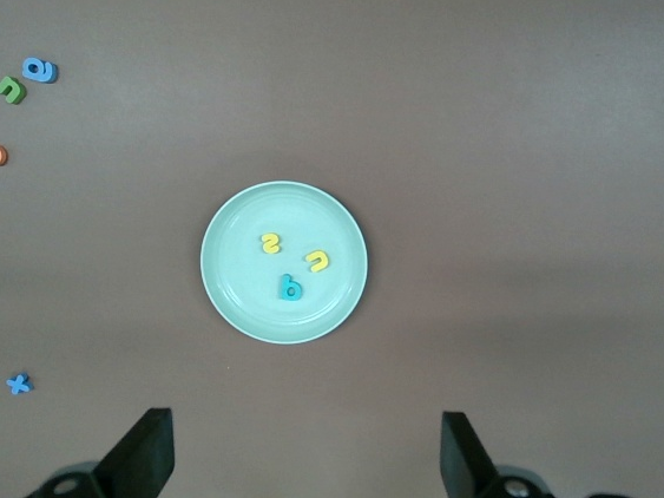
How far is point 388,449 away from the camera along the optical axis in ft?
2.009

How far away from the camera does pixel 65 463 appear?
2.071 feet

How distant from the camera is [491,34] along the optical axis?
1.686ft

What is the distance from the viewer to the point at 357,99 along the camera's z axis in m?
0.531

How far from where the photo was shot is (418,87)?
0.527 m

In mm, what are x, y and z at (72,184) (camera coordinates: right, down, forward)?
(-316, -78, 560)

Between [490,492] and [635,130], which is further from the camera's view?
[635,130]

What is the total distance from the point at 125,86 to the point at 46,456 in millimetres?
509

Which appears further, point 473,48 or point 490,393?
point 490,393

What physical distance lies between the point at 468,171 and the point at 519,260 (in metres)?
0.128

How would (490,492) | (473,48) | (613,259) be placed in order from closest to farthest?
(490,492)
(473,48)
(613,259)

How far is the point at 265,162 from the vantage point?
0.547m

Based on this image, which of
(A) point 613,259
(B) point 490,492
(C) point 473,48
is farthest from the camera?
(A) point 613,259

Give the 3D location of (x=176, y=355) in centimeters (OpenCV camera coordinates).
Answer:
(-20.3, 14.0, 59.7)

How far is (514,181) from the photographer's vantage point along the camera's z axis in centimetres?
54.2

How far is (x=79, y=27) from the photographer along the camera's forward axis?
52.6cm

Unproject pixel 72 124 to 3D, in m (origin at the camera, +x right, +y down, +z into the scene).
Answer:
(-0.308, -0.148, 0.546)

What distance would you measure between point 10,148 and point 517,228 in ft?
2.037

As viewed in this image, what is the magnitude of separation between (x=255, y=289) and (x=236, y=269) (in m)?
0.034

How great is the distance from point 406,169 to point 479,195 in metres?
0.094

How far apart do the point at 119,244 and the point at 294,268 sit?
220 mm

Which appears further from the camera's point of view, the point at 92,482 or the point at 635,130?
the point at 635,130

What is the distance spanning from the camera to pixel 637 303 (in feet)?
1.853
